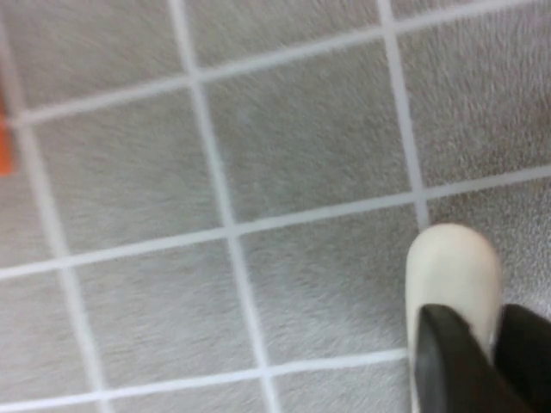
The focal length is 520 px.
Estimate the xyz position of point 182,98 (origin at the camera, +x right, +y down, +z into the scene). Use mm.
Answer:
(-24, -31, 139)

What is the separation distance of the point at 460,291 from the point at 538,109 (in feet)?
0.159

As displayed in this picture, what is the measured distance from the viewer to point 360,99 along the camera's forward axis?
0.133m

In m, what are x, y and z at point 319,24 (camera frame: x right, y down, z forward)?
(0.012, -0.048, 0.132)

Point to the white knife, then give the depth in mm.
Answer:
[452,271], 129 mm

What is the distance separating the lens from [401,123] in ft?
0.436

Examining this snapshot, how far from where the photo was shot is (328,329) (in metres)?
0.143

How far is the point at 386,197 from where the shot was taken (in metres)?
0.136

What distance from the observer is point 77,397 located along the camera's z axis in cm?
15.6

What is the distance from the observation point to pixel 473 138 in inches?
5.17

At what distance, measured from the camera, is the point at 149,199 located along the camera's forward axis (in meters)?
0.144

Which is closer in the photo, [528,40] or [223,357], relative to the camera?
[528,40]

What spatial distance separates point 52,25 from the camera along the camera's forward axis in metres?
0.141

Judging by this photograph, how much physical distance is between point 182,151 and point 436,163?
0.067 meters

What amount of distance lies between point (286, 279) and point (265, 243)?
11 millimetres

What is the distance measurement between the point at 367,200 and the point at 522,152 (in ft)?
0.129
